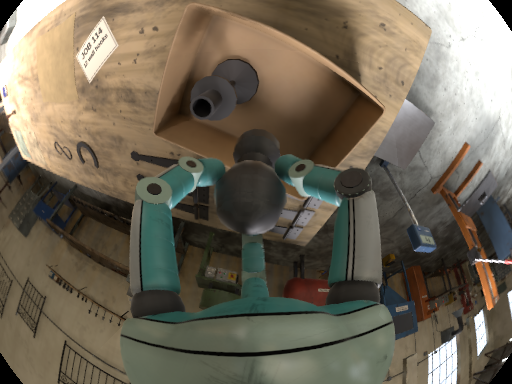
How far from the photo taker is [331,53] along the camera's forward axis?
225mm

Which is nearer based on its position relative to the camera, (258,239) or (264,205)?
(264,205)

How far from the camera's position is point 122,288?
74.60 inches

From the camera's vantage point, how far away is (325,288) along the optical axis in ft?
6.816

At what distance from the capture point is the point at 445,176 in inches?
45.67

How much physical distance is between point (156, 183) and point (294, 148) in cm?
32.7

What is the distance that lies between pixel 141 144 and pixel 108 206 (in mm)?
2927

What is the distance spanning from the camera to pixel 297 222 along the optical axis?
532 millimetres

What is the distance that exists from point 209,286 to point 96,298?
190.1cm

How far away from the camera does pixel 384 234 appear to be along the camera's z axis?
1.983 meters

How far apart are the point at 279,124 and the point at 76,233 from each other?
3.910 m

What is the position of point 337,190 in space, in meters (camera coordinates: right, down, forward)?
(0.036, -0.001, 0.075)

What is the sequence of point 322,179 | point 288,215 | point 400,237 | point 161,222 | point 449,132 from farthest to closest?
point 400,237 → point 449,132 → point 288,215 → point 322,179 → point 161,222

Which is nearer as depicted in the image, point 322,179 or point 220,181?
point 322,179

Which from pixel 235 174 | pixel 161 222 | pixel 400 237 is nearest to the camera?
pixel 161 222

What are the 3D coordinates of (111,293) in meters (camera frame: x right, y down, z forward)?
(-2.118, 1.488, 1.773)

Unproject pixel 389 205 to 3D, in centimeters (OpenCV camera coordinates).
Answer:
(145.8, 14.7, 161.5)

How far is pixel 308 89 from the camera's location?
0.906 feet

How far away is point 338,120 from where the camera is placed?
0.306 metres

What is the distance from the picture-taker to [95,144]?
16.01 inches

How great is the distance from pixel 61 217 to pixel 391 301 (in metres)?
6.342

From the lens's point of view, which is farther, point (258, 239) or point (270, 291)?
point (270, 291)

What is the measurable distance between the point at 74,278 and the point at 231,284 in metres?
2.676
